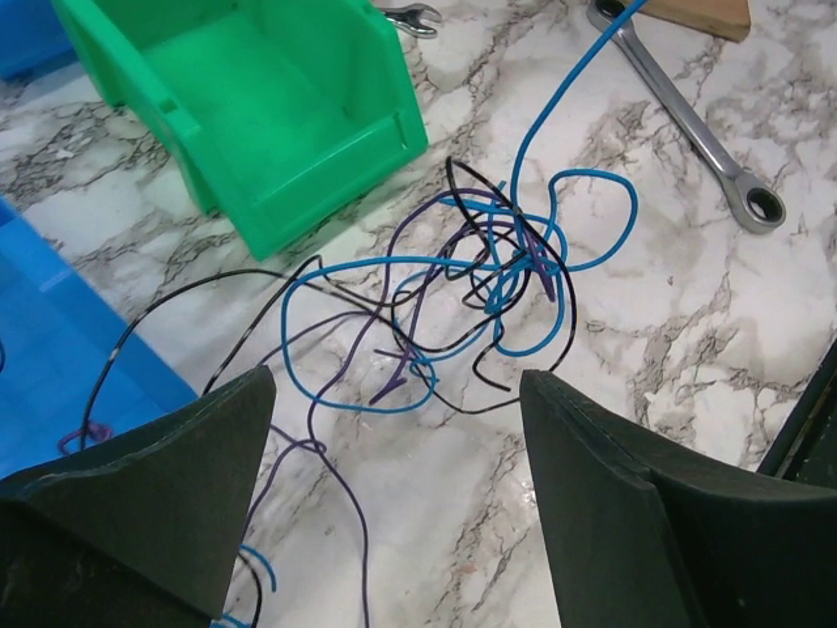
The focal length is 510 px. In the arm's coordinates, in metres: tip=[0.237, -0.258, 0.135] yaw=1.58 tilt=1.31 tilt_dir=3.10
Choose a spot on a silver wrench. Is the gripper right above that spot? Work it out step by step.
Silver wrench: at (756, 206)
Spot straight below the gripper: (365, 455)
Error right in the picture ≈ 0.273 m
Error up in the picture ≈ 0.182 m
Picture right, in the arm's axes = (cos(yaw), sin(yaw)) = (cos(1.58), sin(1.58)) = (-0.009, 1.000)
Picture up, in the arm's axes = (-sin(yaw), cos(yaw)) = (-1.000, -0.009)
Move = error right × picture right + error up × picture up = 0.273 × (-0.009, 1.000) + 0.182 × (-1.000, -0.009) = (-0.184, 0.271) m
New position = tip + move = (0.237, -0.258) + (-0.184, 0.271) = (0.053, 0.013) m
Length of the move = √((-0.184)² + 0.271²) = 0.328 m
Lined up (within 0.02 m)? 0.328 ≥ 0.02, so no
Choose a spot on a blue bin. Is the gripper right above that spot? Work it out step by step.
Blue bin: at (59, 330)
Spot straight below the gripper: (365, 455)
Error right in the picture ≈ -0.151 m
Error up in the picture ≈ 0.052 m
Picture right, in the arm's axes = (cos(yaw), sin(yaw)) = (cos(1.58), sin(1.58)) = (-0.009, 1.000)
Picture up, in the arm's axes = (-sin(yaw), cos(yaw)) = (-1.000, -0.009)
Move = error right × picture right + error up × picture up = -0.151 × (-0.009, 1.000) + 0.052 × (-1.000, -0.009) = (-0.051, -0.151) m
New position = tip + move = (0.237, -0.258) + (-0.051, -0.151) = (0.186, -0.409) m
Length of the move = √((-0.051)² + (-0.151)²) = 0.159 m
Lined up (within 0.02 m)? 0.159 ≥ 0.02, so no
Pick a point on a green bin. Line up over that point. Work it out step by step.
Green bin: at (280, 104)
Spot straight below the gripper: (365, 455)
Error right in the picture ≈ -0.064 m
Error up in the picture ≈ 0.211 m
Picture right, in the arm's axes = (cos(yaw), sin(yaw)) = (cos(1.58), sin(1.58)) = (-0.009, 1.000)
Picture up, in the arm's axes = (-sin(yaw), cos(yaw)) = (-1.000, -0.009)
Move = error right × picture right + error up × picture up = -0.064 × (-0.009, 1.000) + 0.211 × (-1.000, -0.009) = (-0.210, -0.066) m
New position = tip + move = (0.237, -0.258) + (-0.210, -0.066) = (0.027, -0.324) m
Length of the move = √((-0.210)² + (-0.066)²) = 0.220 m
Lined up before moving (within 0.02 m)? 0.220 ≥ 0.02, so no
